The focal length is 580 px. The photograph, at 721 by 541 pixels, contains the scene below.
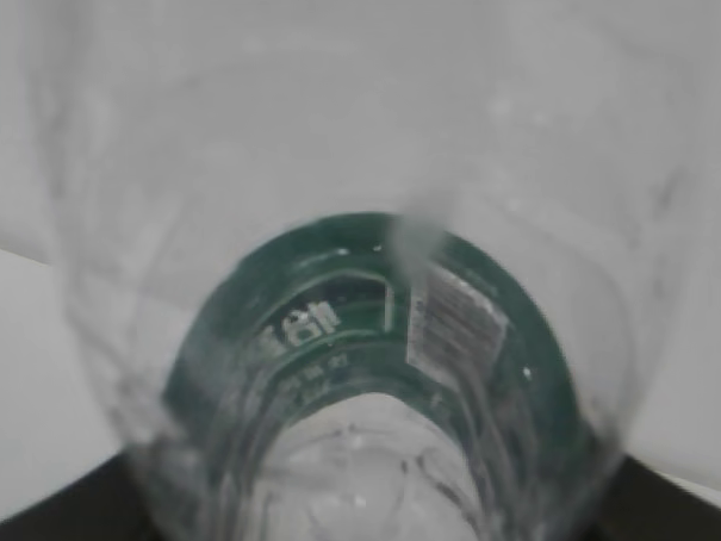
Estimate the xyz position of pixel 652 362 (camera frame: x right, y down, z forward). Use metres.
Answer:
(0.206, 0.065, 0.417)

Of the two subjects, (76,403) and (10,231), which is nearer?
(76,403)

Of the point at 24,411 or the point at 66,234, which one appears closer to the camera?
the point at 24,411

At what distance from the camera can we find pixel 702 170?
367mm

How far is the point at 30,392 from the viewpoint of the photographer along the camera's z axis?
335mm

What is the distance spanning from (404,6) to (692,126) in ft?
0.639

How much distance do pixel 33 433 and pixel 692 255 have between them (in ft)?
1.334

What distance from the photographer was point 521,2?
0.353 metres

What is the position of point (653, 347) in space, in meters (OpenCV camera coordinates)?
(0.206, 0.054, 0.413)

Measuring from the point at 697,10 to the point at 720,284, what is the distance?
0.576 feet

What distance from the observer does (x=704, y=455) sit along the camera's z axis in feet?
1.408

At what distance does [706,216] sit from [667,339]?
0.294 feet

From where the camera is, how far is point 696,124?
0.357 m

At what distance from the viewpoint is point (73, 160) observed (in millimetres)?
450

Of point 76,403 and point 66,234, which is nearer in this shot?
point 76,403

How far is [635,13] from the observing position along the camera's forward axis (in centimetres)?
34.3

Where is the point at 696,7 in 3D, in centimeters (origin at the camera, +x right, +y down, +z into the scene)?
(19.4, -15.2, 33.1)

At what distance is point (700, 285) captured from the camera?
39.3 centimetres

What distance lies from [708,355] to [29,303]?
1.538ft

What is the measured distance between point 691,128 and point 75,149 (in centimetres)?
43.0

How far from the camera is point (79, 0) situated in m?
0.407
